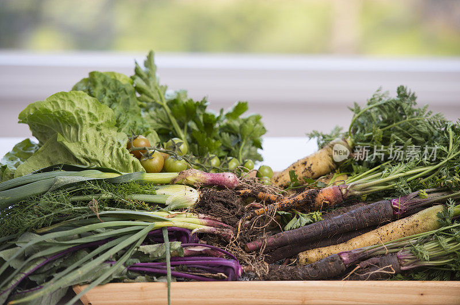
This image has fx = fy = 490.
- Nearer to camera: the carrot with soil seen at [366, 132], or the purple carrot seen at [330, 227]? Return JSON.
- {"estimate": "purple carrot"}
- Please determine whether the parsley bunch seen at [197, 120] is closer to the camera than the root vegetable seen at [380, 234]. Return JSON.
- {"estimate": false}
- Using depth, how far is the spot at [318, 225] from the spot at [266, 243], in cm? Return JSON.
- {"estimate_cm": 6.2}
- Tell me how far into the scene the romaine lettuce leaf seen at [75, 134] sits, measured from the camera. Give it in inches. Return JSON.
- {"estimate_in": 23.1}
